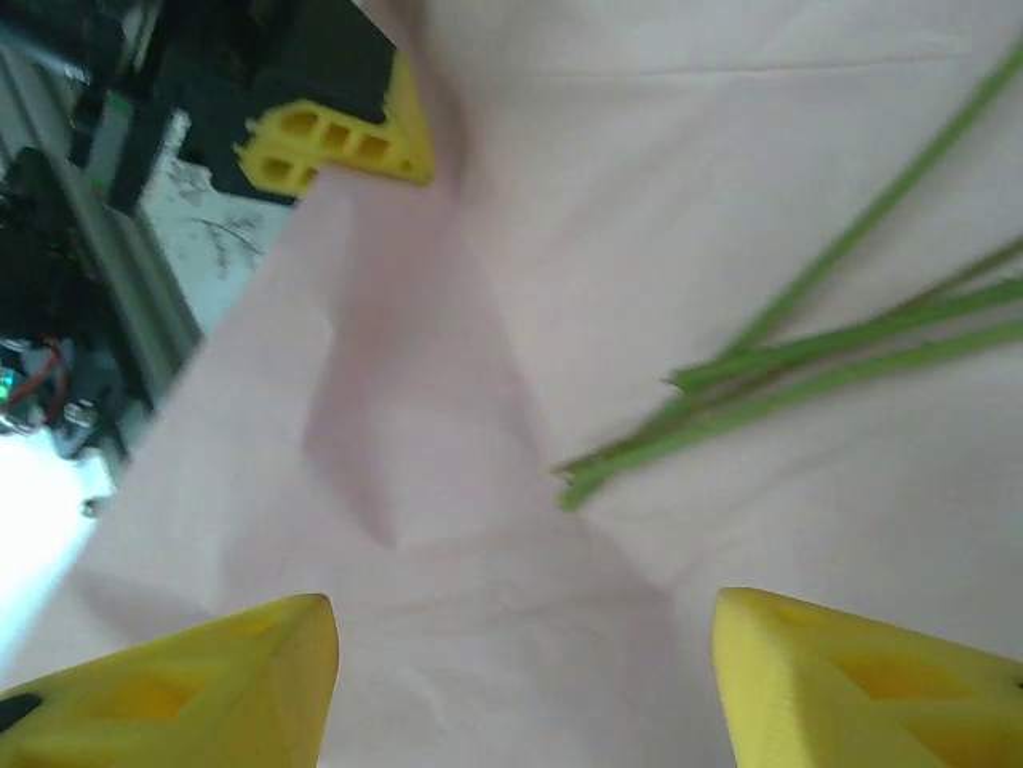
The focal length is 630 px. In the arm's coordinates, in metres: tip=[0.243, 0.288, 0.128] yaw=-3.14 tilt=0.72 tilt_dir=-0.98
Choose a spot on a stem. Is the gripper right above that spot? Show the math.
Stem: at (988, 88)
Spot straight below the gripper: (681, 540)
Error right in the picture ≈ 0.091 m
Error up in the picture ≈ 0.124 m
Picture right, in the arm's axes = (cos(yaw), sin(yaw)) = (cos(-3.14), sin(-3.14)) = (-1.000, -0.002)
Picture up, in the arm's axes = (-sin(yaw), cos(yaw)) = (0.002, -1.000)
Move = error right · picture right + error up · picture up = 0.091 · (-1.000, -0.002) + 0.124 · (0.002, -1.000) = (-0.091, -0.124) m
Goal = tip + move = (0.243, 0.288) + (-0.091, -0.124) = (0.152, 0.164) m
Distance to move = √((-0.091)² + (-0.124)²) = 0.154 m
Lined up (within 0.02 m)? 0.154 ≥ 0.02, so no
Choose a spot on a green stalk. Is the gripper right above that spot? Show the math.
Green stalk: at (740, 415)
Spot straight below the gripper: (681, 540)
Error right in the picture ≈ 0.020 m
Error up in the picture ≈ 0.038 m
Picture right, in the arm's axes = (cos(yaw), sin(yaw)) = (cos(-3.14), sin(-3.14)) = (-1.000, -0.002)
Picture up, in the arm's axes = (-sin(yaw), cos(yaw)) = (0.002, -1.000)
Move = error right · picture right + error up · picture up = 0.020 · (-1.000, -0.002) + 0.038 · (0.002, -1.000) = (-0.020, -0.038) m
Goal = tip + move = (0.243, 0.288) + (-0.020, -0.038) = (0.223, 0.250) m
Distance to move = √((-0.020)² + (-0.038)²) = 0.043 m
Lined up (within 0.02 m)? 0.043 ≥ 0.02, so no
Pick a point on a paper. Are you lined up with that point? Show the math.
Paper: at (651, 159)
Spot straight below the gripper: (681, 540)
Error right in the picture ≈ -0.003 m
Error up in the picture ≈ 0.127 m
Picture right, in the arm's axes = (cos(yaw), sin(yaw)) = (cos(-3.14), sin(-3.14)) = (-1.000, -0.002)
Picture up, in the arm's axes = (-sin(yaw), cos(yaw)) = (0.002, -1.000)
Move = error right · picture right + error up · picture up = -0.003 · (-1.000, -0.002) + 0.127 · (0.002, -1.000) = (0.003, -0.127) m
Goal = tip + move = (0.243, 0.288) + (0.003, -0.127) = (0.246, 0.161) m
Distance to move = √(0.003² + (-0.127)²) = 0.127 m
Lined up (within 0.02 m)? 0.127 ≥ 0.02, so no
